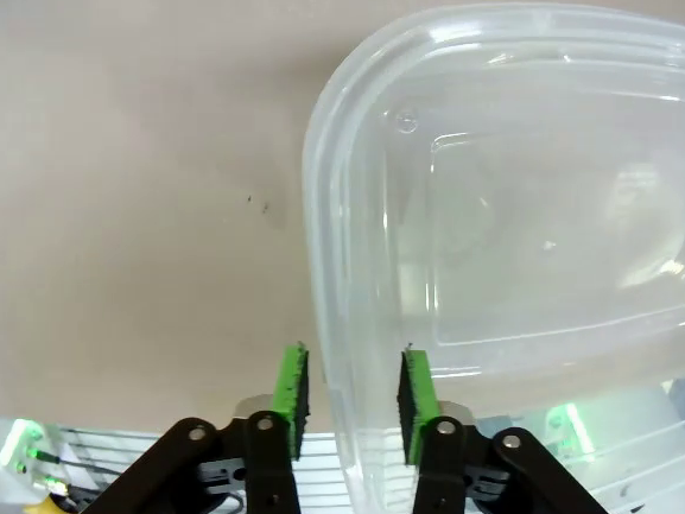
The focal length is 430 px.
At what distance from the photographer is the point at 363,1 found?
151 mm

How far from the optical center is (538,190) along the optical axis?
0.605 feet

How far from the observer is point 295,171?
7.19 inches

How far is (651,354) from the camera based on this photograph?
0.237 meters

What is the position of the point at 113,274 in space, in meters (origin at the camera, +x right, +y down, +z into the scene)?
(-0.119, 0.009, 0.203)

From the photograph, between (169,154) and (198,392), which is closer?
(169,154)

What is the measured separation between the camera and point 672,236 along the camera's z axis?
0.654 ft

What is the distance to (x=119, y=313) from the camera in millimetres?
213

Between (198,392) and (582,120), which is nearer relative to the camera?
(582,120)

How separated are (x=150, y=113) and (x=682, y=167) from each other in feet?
0.891

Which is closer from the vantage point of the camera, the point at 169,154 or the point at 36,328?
the point at 169,154

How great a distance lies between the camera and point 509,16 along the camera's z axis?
0.498ft

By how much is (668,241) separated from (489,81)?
0.148 metres

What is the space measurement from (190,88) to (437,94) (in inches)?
4.07

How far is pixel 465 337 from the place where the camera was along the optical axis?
21.2cm

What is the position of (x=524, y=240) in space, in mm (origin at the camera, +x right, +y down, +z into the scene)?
(87, -8, 194)

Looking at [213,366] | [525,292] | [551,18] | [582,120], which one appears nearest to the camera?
[551,18]

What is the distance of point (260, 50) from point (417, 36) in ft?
0.209

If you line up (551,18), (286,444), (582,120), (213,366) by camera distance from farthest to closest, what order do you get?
(213,366) > (582,120) > (551,18) > (286,444)

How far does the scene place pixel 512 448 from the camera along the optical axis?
9.6 cm

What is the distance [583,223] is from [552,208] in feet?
0.070

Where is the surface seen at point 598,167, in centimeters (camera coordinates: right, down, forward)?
(12.5, -4.4, 18.1)

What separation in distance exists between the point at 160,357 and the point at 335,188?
0.141 meters
